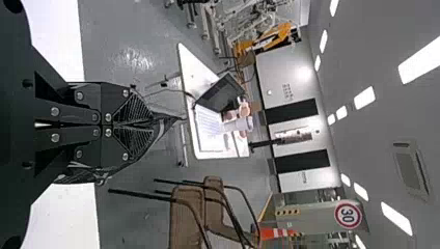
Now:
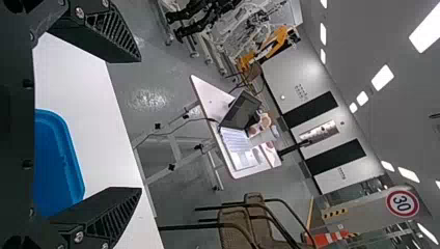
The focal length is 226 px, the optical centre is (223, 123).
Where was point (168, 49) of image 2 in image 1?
[166, 12]
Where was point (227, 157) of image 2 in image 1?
[195, 135]
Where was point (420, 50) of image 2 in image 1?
[404, 81]
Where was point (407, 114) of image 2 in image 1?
[376, 137]
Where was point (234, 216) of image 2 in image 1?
[188, 194]
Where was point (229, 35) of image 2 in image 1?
[233, 16]
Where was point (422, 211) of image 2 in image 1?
[363, 225]
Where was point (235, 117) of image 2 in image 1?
[213, 98]
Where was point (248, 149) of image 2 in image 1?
[219, 133]
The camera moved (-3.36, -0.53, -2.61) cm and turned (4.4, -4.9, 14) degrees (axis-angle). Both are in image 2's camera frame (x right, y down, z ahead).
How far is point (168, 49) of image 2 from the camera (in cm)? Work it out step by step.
In image 1: (166, 12)
Lens distortion: small
Without the rotation = (166, 12) rotated by (-4.4, 4.9, -14) degrees = (166, 48)
Disparity in x = 166 - 168 = -2 px, too small to triangulate
Depth ≈ 291.8 cm
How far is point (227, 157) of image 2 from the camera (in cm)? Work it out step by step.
In image 1: (195, 135)
Lens distortion: small
Without the rotation = (195, 135) rotated by (-4.4, 4.9, -14) degrees = (220, 156)
Disparity in x = 220 - 227 = -7 px, too small to triangulate
Depth ≈ 109.3 cm
